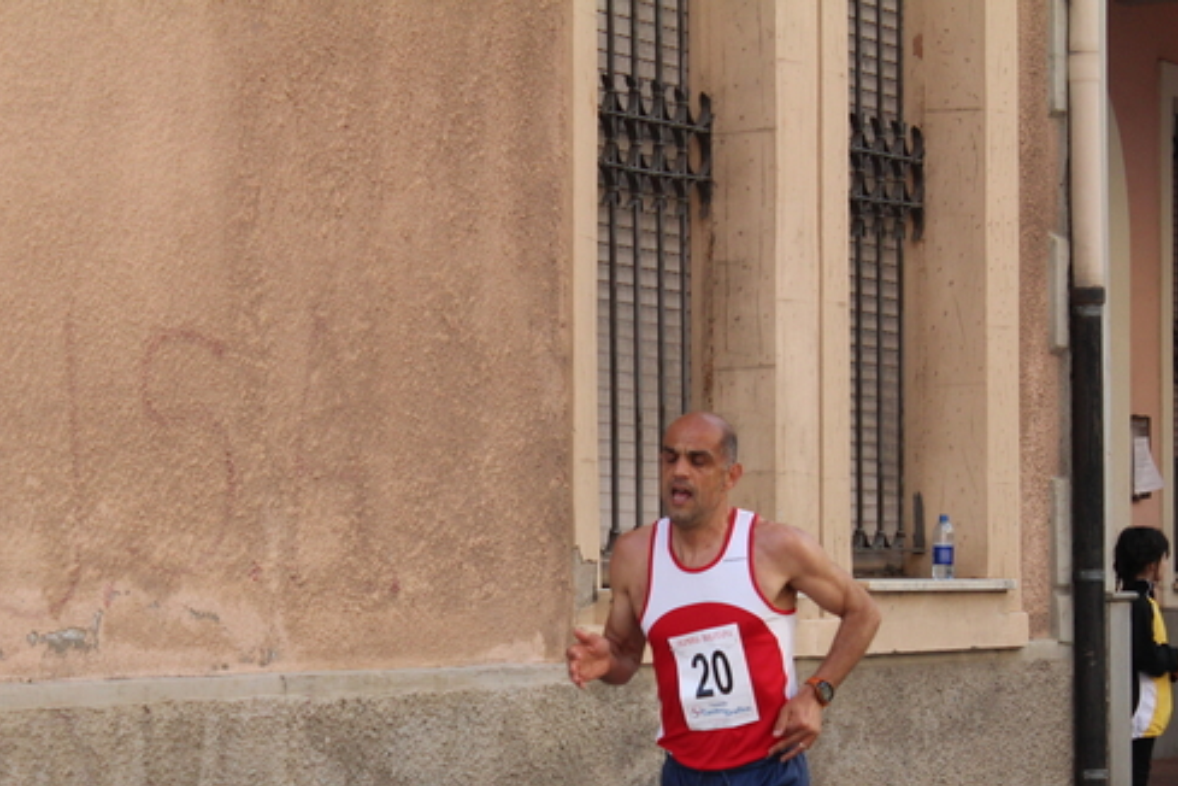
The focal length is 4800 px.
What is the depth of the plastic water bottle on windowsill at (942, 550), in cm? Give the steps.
Opposite edges: (942, 513), (942, 579)
Physical span ~ 25.3 cm
Apparent span = 579 - 513 = 66 px
Distance = focal length * physical span / apparent span = 4800 * 25.3 / 66 = 1840.0 cm
